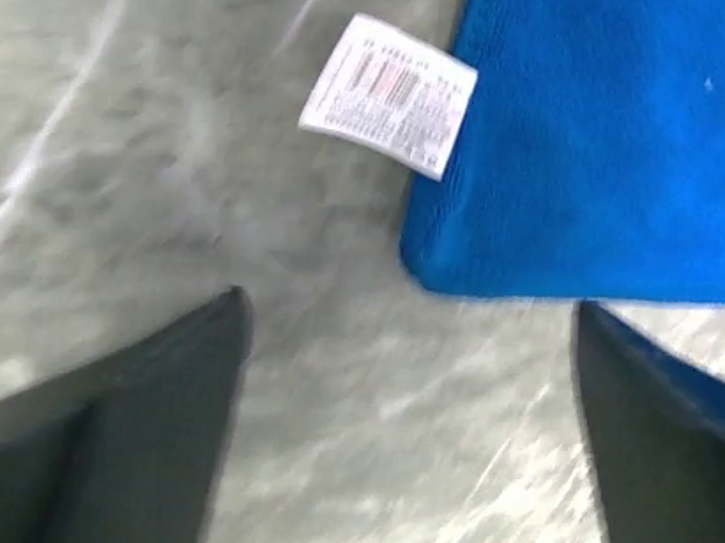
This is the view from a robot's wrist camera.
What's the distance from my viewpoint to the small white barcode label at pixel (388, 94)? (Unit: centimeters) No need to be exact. 15 cm
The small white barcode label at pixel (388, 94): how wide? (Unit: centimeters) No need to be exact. 3 cm
